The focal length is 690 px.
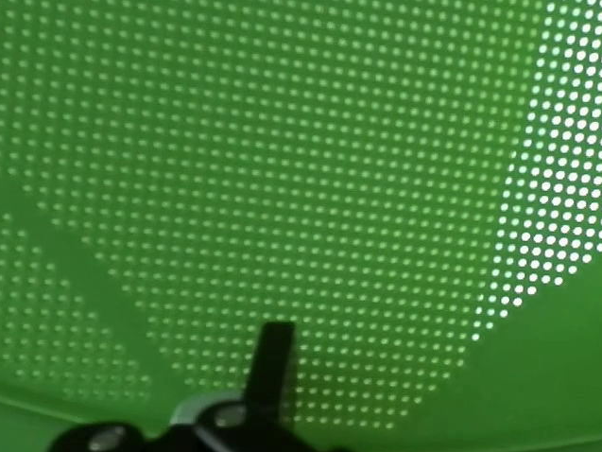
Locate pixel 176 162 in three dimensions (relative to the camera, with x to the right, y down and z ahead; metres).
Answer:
(-0.028, -0.014, 0.160)

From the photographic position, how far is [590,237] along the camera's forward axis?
174mm

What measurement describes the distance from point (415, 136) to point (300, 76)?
3.1cm

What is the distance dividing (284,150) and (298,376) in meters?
0.06

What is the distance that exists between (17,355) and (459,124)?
115 mm

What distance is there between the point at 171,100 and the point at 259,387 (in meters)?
0.07

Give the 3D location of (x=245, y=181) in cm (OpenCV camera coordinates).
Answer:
(-1.3, -1.0, 16.2)

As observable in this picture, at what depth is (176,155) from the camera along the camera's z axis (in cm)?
16.0

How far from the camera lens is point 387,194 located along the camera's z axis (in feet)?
0.55

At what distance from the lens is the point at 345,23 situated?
6.39 inches

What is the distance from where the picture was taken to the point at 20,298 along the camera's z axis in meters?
0.16

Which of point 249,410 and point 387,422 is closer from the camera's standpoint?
point 249,410

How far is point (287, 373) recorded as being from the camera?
13.4 centimetres

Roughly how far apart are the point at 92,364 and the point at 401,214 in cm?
8.0

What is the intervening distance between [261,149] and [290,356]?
0.05m

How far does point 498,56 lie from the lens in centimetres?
16.7

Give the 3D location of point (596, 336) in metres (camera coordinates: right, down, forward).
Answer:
(0.077, 0.029, 0.175)

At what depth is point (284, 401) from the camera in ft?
0.44

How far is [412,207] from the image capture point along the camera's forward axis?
0.551 ft

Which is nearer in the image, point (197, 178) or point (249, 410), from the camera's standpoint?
point (249, 410)

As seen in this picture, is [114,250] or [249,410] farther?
[114,250]
